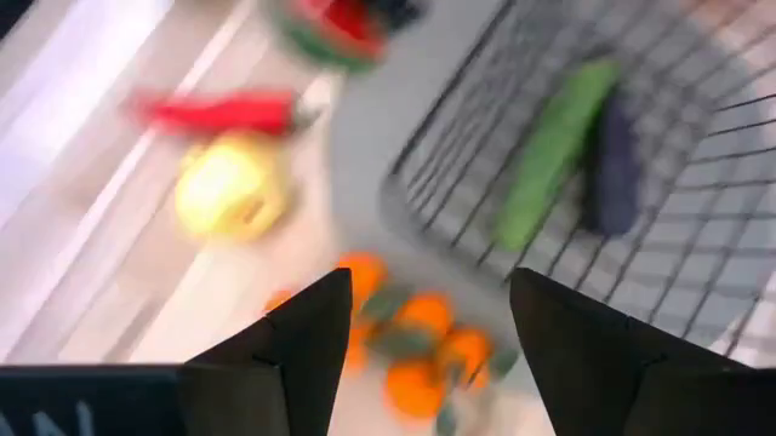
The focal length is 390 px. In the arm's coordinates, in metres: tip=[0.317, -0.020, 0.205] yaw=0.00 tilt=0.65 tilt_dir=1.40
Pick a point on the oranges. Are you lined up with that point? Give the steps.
Oranges: at (415, 386)
Where the gripper would land if lowered straight down: (377, 319)
Gap right in the picture ≈ 0.025 m
Gap up in the picture ≈ -0.044 m
Picture right, in the arm's axes = (cos(yaw), sin(yaw)) = (cos(0.00), sin(0.00)) = (1.000, 0.000)
Picture up, in the arm's axes = (-sin(yaw), cos(yaw)) = (0.000, 1.000)
Move = gap right × picture right + gap up × picture up = 0.025 × (1.000, 0.000) + (-0.044) × (0.000, 1.000) = (0.025, -0.044) m
Target = tip + move = (0.317, -0.020) + (0.025, -0.044) = (0.342, -0.064) m
Distance to move = √(0.025² + (-0.044)²) = 0.051 m
Lined up (within 0.02 m)? 0.051 ≥ 0.02, so no
